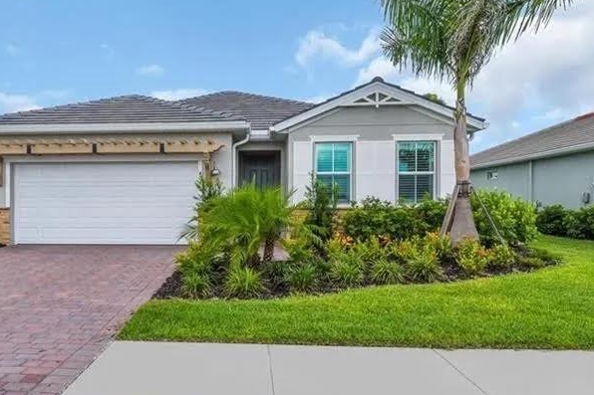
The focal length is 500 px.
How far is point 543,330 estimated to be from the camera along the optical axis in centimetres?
558

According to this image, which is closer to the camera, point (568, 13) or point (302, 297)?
point (302, 297)

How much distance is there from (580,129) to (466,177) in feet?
41.4

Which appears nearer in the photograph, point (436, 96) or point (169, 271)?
point (169, 271)

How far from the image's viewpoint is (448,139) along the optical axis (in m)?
13.8

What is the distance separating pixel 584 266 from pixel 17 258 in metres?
11.1

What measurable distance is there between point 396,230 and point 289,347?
23.2 feet

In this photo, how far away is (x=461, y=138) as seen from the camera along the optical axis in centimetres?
1029

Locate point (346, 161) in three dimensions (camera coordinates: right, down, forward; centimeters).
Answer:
(124, -95, 1376)

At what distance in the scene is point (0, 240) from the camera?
1236cm

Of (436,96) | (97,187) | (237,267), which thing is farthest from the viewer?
(436,96)

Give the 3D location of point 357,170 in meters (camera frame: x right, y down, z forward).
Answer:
(1.51, -0.70, 13.64)

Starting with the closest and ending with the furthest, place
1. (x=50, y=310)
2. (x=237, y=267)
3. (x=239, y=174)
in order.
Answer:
(x=50, y=310) < (x=237, y=267) < (x=239, y=174)

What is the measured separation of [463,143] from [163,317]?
7.06 m

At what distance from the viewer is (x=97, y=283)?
25.4ft

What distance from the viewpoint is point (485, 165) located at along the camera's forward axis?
79.5ft

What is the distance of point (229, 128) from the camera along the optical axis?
12910 mm

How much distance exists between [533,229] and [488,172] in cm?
1417

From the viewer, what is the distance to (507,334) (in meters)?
5.42

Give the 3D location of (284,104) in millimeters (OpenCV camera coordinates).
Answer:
(-541, -3326, 18204)

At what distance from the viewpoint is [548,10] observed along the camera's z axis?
33.2ft

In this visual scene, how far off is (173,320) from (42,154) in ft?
29.9

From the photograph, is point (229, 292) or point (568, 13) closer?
point (229, 292)
